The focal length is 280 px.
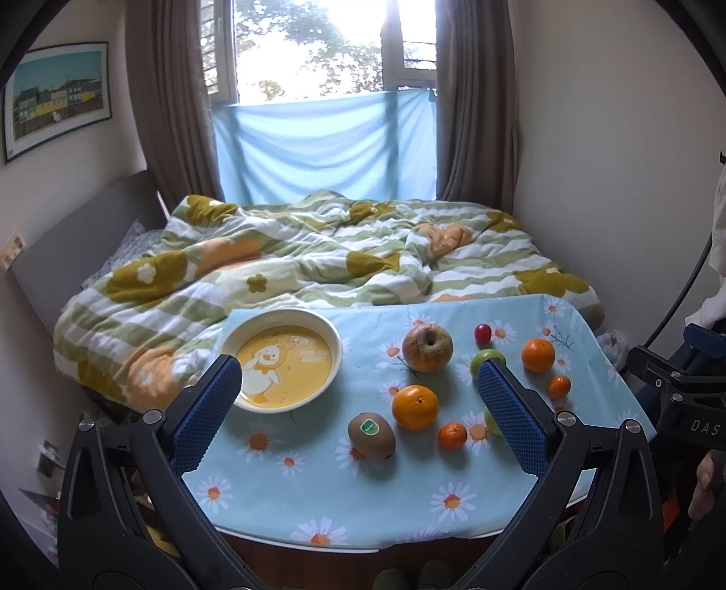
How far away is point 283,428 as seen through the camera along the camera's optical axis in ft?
1.060

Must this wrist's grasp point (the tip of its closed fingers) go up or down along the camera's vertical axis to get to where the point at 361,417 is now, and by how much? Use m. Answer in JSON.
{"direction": "down", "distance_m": 0.133}

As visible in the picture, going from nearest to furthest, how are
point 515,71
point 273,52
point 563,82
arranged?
point 563,82 < point 515,71 < point 273,52

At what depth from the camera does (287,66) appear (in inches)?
47.84

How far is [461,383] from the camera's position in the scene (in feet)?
1.204

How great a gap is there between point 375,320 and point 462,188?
49.41 inches

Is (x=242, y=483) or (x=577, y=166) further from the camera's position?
(x=577, y=166)

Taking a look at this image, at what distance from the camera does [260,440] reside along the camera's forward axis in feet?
1.006

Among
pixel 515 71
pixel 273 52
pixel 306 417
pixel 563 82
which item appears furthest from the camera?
pixel 273 52

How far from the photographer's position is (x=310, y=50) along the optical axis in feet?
3.832

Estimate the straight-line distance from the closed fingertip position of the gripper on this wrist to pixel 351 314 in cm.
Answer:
37.5

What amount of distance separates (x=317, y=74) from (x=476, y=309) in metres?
1.500

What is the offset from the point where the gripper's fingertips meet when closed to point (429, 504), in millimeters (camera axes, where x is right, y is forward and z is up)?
(77, 99, -220)

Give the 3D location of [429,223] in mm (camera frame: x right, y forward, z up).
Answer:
(275, 1098, 219)

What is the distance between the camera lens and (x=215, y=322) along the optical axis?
75.9 centimetres

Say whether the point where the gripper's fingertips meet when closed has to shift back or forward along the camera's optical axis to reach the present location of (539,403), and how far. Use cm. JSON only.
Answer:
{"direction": "back", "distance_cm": 5.7}

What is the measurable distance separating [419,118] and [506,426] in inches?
65.00

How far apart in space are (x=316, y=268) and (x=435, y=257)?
42.1cm

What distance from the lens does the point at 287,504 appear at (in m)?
0.235

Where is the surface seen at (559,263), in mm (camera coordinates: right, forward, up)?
(877, 1012, 63)

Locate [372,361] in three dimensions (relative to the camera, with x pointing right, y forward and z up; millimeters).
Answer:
(17, 414, -127)

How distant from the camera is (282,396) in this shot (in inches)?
14.09

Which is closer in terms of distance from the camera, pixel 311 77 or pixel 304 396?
pixel 304 396

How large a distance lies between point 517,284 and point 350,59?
143.1cm

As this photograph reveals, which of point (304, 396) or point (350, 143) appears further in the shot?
point (350, 143)

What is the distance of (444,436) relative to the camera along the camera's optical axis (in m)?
0.282

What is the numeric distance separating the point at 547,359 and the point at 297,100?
5.374 ft
